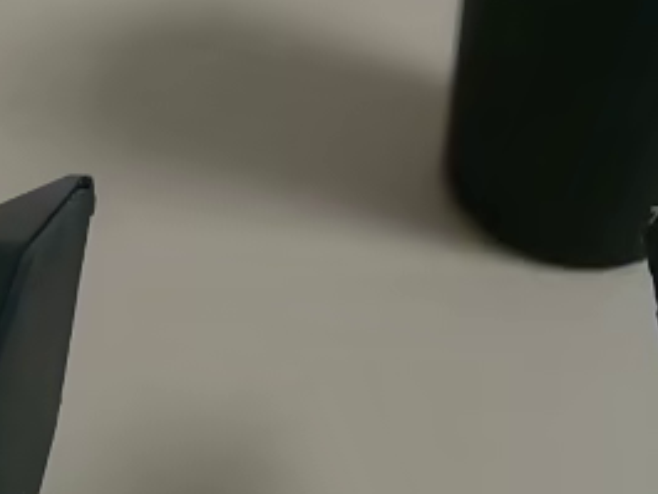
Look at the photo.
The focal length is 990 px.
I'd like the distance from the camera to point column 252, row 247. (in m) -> 0.221 m
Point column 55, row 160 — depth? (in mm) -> 237 mm
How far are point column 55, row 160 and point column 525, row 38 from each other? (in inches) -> 4.6 in
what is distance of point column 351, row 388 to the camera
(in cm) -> 19.6 cm
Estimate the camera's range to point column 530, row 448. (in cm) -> 18.9 cm
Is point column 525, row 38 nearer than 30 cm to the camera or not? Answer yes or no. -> yes
